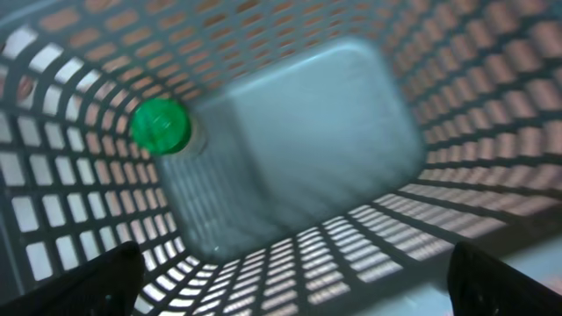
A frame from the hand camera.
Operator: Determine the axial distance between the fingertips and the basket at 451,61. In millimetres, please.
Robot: Looks like 231 millimetres.
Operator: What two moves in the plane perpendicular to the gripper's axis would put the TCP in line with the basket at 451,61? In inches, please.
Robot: It's 6.8 inches to the right and 1.4 inches up.
